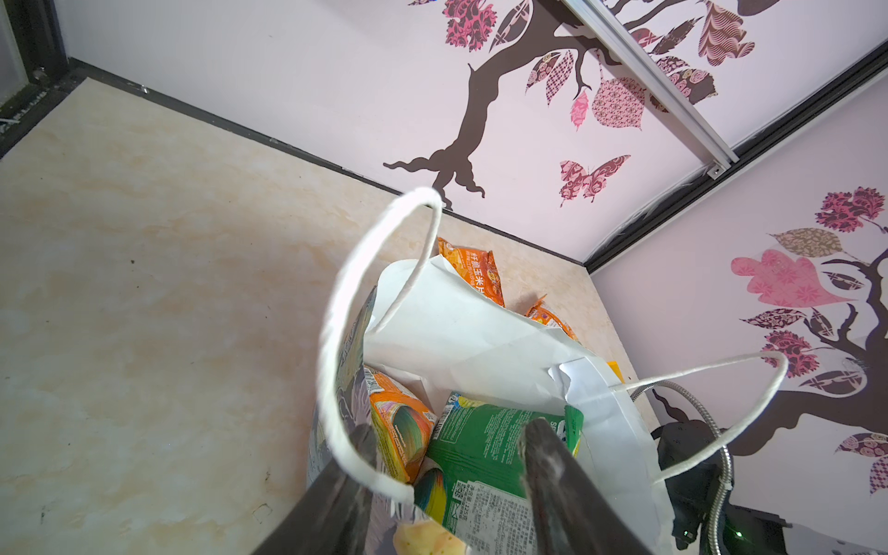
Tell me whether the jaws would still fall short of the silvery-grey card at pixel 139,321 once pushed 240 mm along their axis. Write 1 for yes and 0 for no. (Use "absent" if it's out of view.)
absent
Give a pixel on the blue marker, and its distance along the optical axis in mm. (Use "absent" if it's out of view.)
absent
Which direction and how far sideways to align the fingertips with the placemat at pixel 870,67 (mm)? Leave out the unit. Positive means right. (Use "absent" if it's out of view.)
absent
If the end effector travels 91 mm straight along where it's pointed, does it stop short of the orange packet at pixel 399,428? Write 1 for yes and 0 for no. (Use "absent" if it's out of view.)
1
